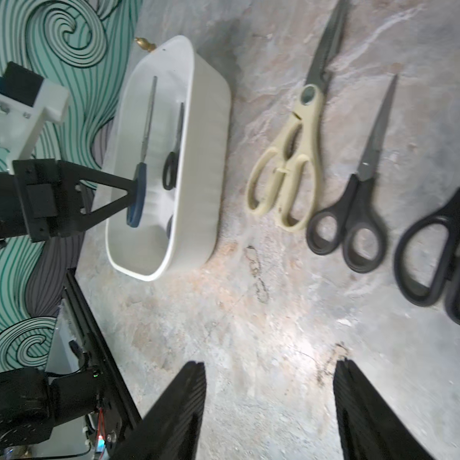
Suppose a hand presses on the camera-view right side of the small black scissors at x=354, y=216 and shoves it sideways; will the small black scissors at x=354, y=216 go toward the gripper or away from the gripper?
Answer:
toward the gripper
Should an alarm that triggers when the small black scissors at x=354, y=216 is left of the gripper in the camera view stay silent?
Answer:
yes
